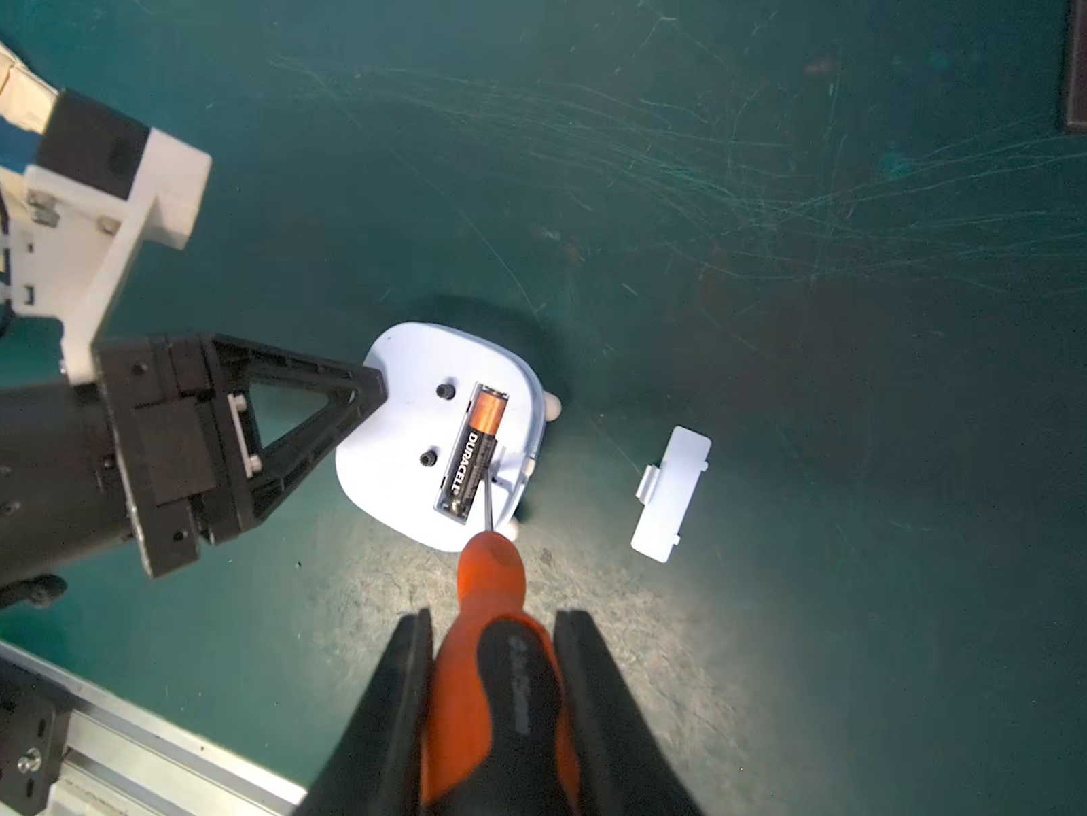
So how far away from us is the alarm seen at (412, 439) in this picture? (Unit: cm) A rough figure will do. 21 centimetres
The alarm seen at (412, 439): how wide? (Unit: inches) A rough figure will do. 3 inches
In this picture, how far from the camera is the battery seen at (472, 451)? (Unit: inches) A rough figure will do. 8 inches
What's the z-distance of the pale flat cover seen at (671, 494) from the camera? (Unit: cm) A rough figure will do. 21 centimetres
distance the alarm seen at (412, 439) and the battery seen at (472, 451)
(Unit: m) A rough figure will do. 0.03 metres
